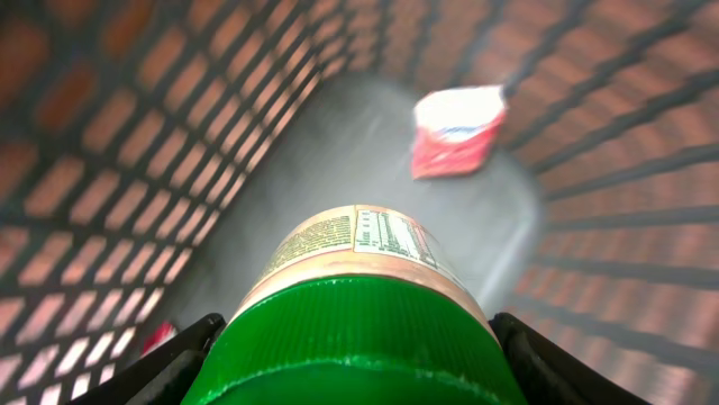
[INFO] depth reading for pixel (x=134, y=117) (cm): 17
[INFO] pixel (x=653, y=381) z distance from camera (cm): 15
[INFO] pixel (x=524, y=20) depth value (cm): 20
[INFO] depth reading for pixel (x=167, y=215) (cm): 23
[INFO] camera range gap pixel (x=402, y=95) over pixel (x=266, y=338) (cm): 26
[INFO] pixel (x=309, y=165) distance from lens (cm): 32
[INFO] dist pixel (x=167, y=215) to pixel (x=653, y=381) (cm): 27
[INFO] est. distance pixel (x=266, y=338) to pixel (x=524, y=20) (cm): 21
